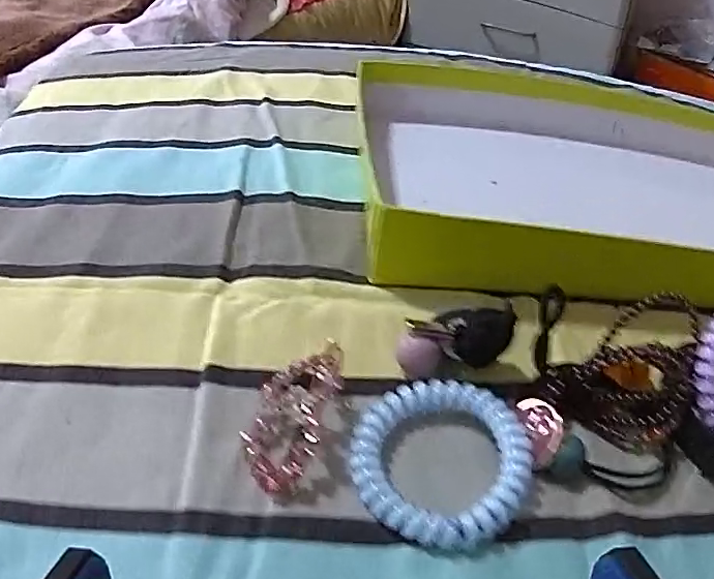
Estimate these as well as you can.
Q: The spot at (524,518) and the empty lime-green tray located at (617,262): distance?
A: ~11.1 cm.
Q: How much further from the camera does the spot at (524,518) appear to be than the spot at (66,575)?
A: ~7.5 cm.
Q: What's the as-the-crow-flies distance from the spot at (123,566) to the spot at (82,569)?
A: ~5.6 cm.
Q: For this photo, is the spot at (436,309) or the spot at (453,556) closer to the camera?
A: The spot at (453,556).
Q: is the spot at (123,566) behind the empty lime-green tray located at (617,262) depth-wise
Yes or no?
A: No.
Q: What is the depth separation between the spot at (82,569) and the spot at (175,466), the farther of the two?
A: ~7.5 cm.
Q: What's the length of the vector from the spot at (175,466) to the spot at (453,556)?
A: ~8.2 cm.
